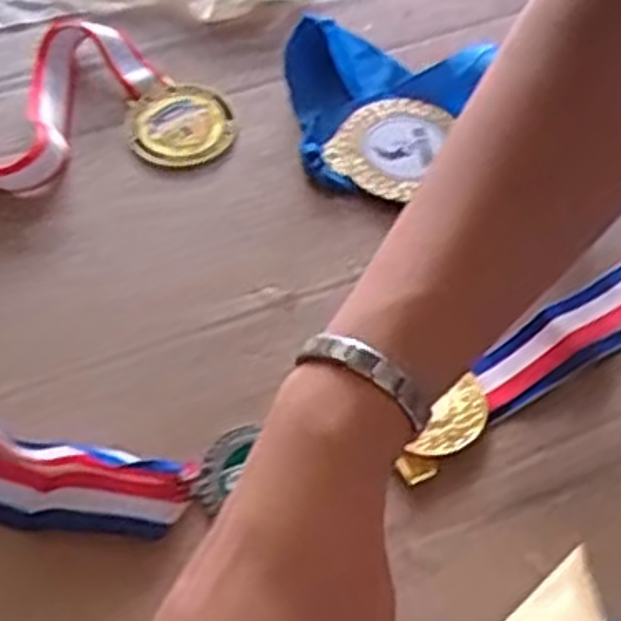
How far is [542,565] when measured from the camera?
1.319 feet

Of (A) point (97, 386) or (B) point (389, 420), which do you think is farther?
(A) point (97, 386)

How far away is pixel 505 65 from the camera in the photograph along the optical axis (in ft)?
1.219

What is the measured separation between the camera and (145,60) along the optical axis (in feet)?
1.799

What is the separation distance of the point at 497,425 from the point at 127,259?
19.5 centimetres

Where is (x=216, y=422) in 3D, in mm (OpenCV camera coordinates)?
(-41, 48, 435)

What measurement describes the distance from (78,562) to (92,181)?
0.199 metres

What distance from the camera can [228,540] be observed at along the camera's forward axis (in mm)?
320

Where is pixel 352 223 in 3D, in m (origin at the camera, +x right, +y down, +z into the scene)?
(0.022, -0.044, 0.495)

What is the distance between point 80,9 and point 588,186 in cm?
35.5

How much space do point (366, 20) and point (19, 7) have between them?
0.208 meters

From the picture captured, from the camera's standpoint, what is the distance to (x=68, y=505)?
40.8cm

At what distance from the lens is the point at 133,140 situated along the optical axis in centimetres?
51.7

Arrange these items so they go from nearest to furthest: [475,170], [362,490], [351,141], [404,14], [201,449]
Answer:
[362,490] → [475,170] → [201,449] → [351,141] → [404,14]

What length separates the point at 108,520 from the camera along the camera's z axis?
406 mm

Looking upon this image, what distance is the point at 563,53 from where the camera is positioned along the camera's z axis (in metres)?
0.355

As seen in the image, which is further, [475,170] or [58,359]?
[58,359]

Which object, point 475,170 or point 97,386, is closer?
point 475,170

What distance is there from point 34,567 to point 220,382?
0.107 m

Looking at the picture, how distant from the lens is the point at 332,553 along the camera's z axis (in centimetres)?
30.9

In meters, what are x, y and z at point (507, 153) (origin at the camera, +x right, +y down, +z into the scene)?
(0.071, -0.057, 0.349)

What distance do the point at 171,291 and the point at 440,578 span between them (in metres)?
0.180

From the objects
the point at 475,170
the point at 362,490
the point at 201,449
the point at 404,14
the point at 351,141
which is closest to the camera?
the point at 362,490
